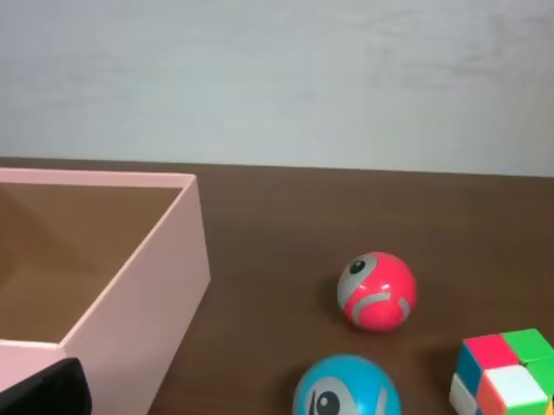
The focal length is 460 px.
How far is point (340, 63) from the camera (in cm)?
57.5
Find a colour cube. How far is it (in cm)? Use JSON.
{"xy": [507, 366], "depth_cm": 25.9}
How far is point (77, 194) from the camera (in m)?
0.38
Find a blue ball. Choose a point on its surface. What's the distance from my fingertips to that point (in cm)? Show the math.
Where the fingertips would meet: pixel (309, 383), depth ≈ 9.5 cm
Blue ball: pixel (347, 414), depth ≈ 23.1 cm
Ahead = object depth - fingertip depth = 23.1 - 9.5 = 13.6 cm
Right of the fingertips ≈ 1.9 cm
Down from the fingertips ≈ 6.6 cm
Total distance = √(ahead² + right² + down²) = √(13.6² + 1.9² + 6.6²) = 15.2 cm
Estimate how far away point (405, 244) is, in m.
0.47
